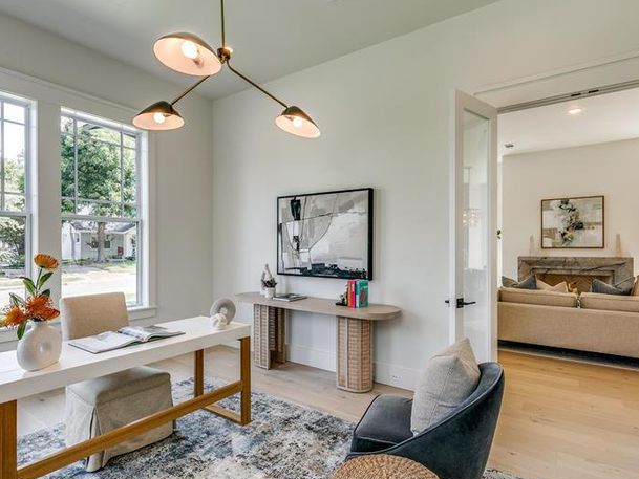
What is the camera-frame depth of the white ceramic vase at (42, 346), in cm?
179.8
